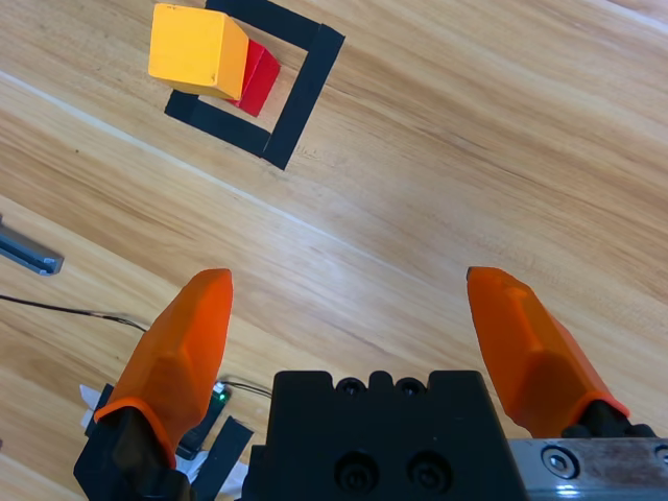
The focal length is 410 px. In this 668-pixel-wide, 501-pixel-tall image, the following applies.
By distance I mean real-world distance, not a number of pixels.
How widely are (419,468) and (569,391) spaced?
0.160ft

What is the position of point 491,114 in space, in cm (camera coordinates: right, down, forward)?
(10.8, -10.0, 28.0)

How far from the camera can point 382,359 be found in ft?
1.039

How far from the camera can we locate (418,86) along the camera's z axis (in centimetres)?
28.3

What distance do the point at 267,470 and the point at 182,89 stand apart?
24.8 centimetres

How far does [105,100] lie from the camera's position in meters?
0.310

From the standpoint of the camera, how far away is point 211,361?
117 millimetres

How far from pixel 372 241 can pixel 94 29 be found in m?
0.261

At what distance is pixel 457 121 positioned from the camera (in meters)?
0.284

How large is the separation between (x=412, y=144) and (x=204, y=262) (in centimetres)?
18.1

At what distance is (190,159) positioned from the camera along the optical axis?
31.0 cm

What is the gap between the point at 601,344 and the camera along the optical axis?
11.64 inches

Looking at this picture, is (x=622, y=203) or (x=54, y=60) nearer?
(x=622, y=203)

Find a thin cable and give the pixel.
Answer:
(64,309)

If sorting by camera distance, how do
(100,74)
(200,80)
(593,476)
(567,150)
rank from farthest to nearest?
(100,74) → (567,150) → (200,80) → (593,476)

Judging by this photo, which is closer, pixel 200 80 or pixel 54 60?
pixel 200 80

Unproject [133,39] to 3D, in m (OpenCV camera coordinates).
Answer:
(-0.149, -0.164, 0.301)

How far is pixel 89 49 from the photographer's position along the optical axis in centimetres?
30.6
